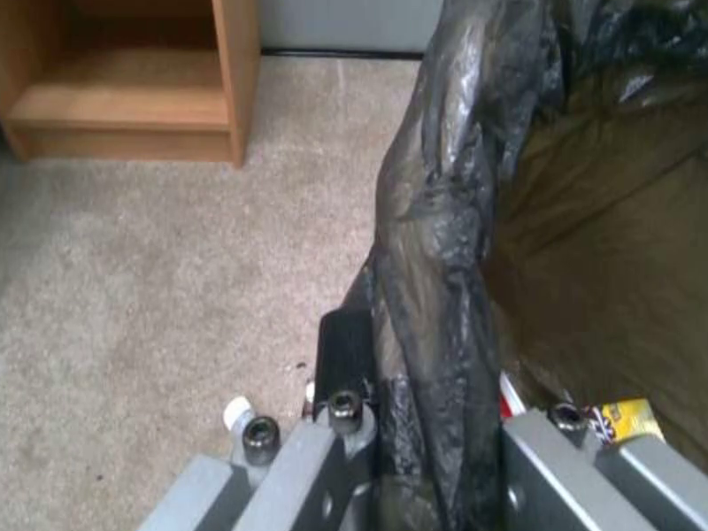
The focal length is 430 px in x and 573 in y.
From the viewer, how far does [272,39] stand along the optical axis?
108.1cm

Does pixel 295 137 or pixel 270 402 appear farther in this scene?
pixel 295 137

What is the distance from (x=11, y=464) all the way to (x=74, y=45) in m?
0.685

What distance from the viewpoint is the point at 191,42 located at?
972 mm

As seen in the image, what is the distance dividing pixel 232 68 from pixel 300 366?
43.3 centimetres

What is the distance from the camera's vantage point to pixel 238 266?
72.8 centimetres

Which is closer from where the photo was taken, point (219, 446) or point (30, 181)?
point (219, 446)

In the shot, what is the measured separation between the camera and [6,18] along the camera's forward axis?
30.23 inches

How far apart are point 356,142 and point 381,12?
29.3 centimetres

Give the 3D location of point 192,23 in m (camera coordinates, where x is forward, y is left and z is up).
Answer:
(1.012, 0.373, 0.421)

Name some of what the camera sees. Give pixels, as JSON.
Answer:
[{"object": "crumpled liner", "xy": [445, 257]}]

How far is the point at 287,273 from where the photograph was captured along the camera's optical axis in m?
0.724

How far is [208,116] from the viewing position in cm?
83.6

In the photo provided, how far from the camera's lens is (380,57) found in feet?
3.678

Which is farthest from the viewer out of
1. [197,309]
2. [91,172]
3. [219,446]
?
[91,172]

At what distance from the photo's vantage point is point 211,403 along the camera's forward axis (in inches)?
23.49

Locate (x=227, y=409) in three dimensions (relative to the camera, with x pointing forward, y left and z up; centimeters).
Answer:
(54.8, 16.1, -13.7)

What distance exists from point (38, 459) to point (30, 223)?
357 millimetres
